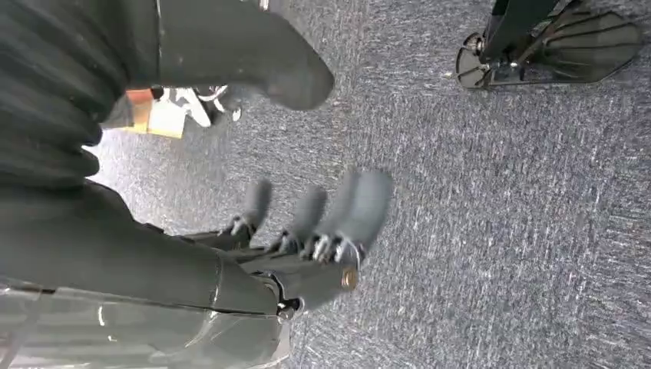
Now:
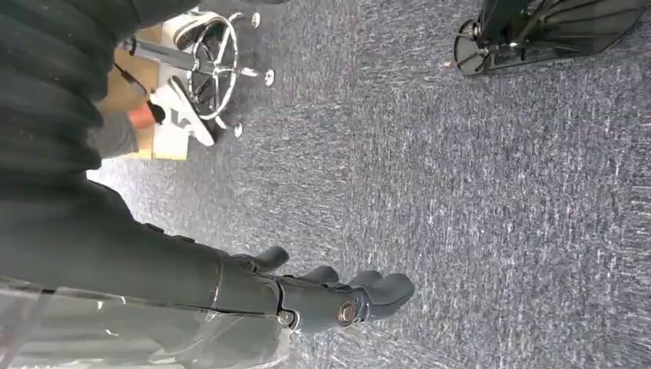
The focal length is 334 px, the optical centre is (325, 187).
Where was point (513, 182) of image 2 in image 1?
[498, 198]
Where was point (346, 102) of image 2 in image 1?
[346, 99]
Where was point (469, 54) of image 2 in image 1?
[471, 67]
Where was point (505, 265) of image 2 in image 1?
[482, 277]
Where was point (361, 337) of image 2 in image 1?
[338, 331]
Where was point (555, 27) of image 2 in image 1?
[556, 51]
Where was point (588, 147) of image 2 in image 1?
[573, 173]
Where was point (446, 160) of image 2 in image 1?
[437, 169]
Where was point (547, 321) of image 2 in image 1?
[515, 335]
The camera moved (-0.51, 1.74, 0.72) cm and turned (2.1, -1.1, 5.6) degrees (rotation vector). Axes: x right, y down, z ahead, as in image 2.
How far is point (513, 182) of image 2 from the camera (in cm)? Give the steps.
In image 1: (498, 198)
Lens distortion: small
With the camera's turn undone = (498, 198) rotated by (-2.1, 1.1, -5.6) degrees = (507, 193)
Parallax in y = 193 - 182 = 11 px
Pixels from centre = 193 - 187 = 6 px
Depth = (focal length × move down - pixels from centre × move ahead) / parallax = (334 × 1.74 - 6 × 0.72) / 11 = (581.16 - 4.32) / 11 = 576.84 / 11 = 52.4 cm
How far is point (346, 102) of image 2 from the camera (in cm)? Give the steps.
In image 1: (346, 99)
Lens distortion: small
With the camera's turn undone = (346, 99) rotated by (-2.1, 1.1, -5.6) degrees = (344, 110)
Parallax in y = 110 - 102 = 8 px, too small to triangulate
Estimated depth ≈ 76.7 cm
